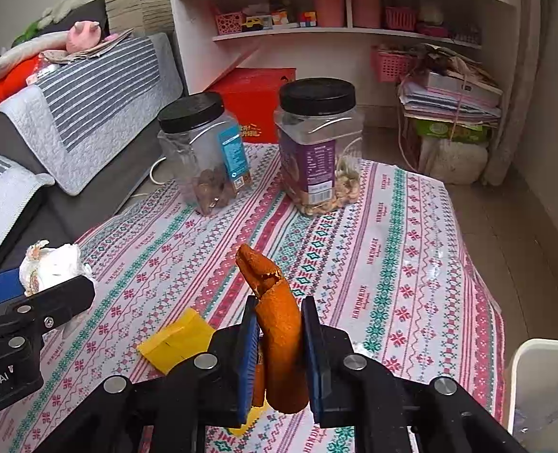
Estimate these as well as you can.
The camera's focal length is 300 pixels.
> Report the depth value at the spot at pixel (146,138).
approx. 94.5 centimeters
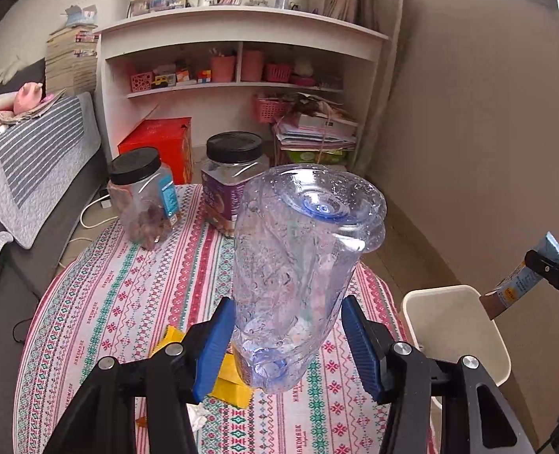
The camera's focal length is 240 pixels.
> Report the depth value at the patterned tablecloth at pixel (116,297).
approx. 30.9 centimeters
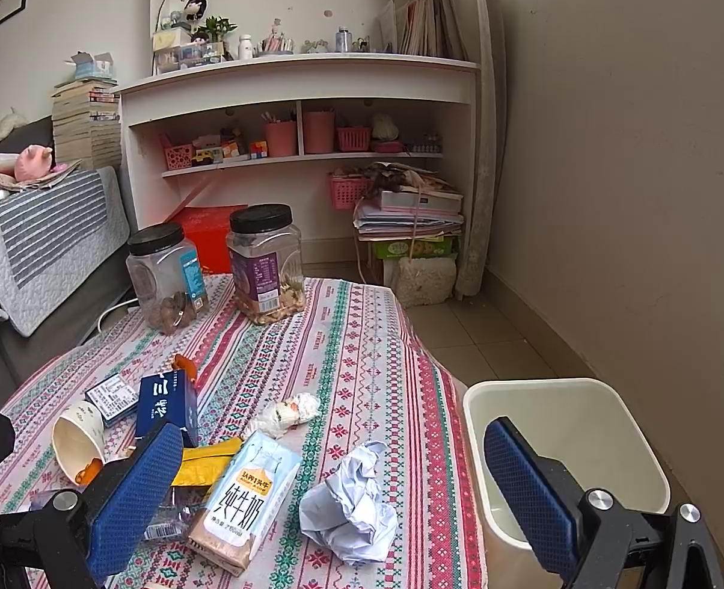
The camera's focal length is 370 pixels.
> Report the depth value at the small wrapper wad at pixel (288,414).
approx. 34.6 centimeters
